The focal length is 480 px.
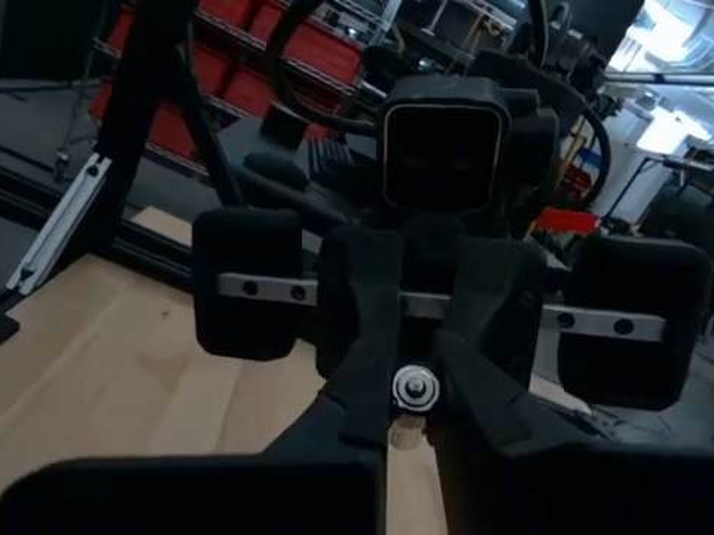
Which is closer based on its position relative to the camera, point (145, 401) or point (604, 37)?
point (145, 401)

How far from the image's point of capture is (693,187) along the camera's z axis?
448.4cm

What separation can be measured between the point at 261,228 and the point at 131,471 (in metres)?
0.160

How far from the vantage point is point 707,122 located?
14.487 feet

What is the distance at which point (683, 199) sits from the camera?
14.355 feet

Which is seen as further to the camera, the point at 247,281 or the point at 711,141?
the point at 711,141

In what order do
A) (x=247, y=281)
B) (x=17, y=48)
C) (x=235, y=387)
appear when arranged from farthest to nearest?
(x=17, y=48) > (x=235, y=387) > (x=247, y=281)

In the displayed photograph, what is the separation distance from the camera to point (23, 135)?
2672 mm

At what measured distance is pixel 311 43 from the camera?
2236 millimetres

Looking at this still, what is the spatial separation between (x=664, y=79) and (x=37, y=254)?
16.559 ft

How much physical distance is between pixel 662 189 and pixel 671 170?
0.187 meters

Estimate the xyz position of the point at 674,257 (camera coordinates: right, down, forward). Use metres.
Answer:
(0.109, -0.003, 0.166)

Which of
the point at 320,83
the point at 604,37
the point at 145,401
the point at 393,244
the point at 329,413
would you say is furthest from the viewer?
the point at 320,83

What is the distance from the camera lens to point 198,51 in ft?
7.416

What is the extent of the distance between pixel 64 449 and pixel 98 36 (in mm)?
2442

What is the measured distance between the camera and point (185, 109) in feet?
1.550

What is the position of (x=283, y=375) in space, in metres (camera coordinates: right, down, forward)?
(-0.075, 0.110, 0.495)

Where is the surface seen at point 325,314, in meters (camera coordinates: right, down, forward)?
(-0.011, 0.017, 0.173)

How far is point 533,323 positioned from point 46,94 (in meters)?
4.230

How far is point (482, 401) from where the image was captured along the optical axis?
0.072 m

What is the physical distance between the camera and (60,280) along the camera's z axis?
458 millimetres

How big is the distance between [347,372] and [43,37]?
13.216ft

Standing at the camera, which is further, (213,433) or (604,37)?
(604,37)
